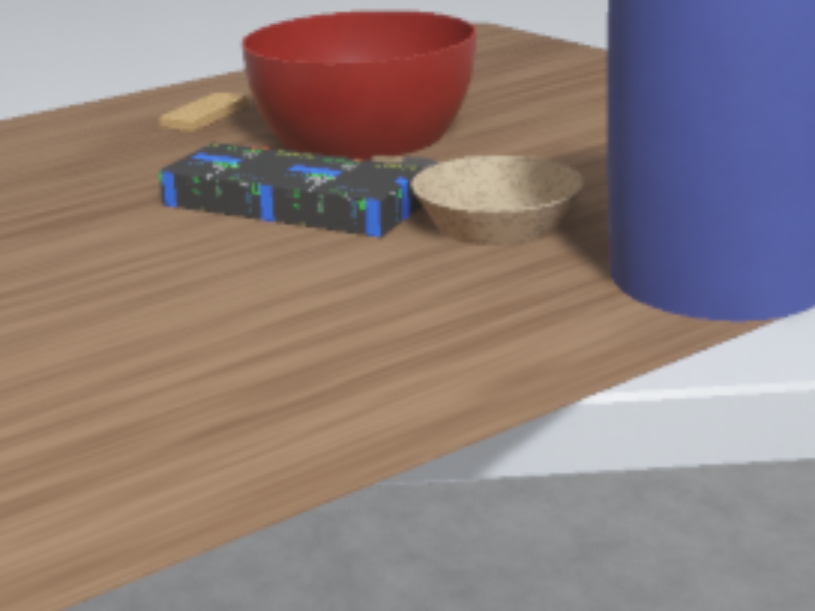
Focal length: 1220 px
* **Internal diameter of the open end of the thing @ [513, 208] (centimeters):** 6.6
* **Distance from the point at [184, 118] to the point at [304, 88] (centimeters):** 10.7
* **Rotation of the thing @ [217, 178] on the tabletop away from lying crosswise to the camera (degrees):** 25
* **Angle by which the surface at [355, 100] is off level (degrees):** 79
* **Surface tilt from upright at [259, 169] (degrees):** 88
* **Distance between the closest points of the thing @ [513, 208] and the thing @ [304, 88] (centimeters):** 5.6
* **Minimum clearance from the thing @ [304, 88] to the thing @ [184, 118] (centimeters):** 3.7
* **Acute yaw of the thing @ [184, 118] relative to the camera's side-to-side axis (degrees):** 62
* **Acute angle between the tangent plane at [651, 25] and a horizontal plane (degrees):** 89
